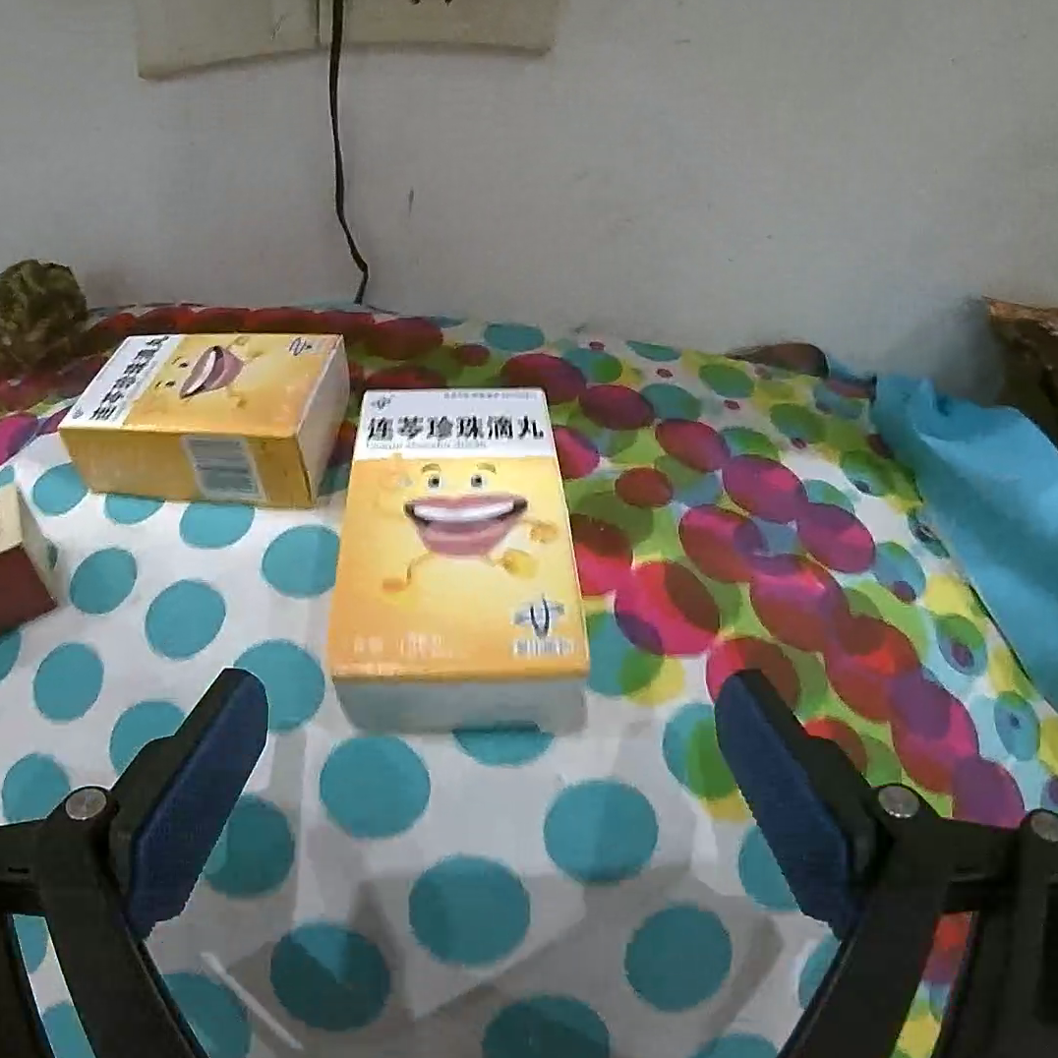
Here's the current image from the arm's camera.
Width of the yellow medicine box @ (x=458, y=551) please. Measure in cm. 4.9 centimetres.
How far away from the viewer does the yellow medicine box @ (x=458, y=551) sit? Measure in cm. 12.8 centimetres.
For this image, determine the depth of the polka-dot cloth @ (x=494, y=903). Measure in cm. 10.4 centimetres.
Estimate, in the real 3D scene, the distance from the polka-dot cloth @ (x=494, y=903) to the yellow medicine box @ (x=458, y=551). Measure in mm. 75 millimetres.
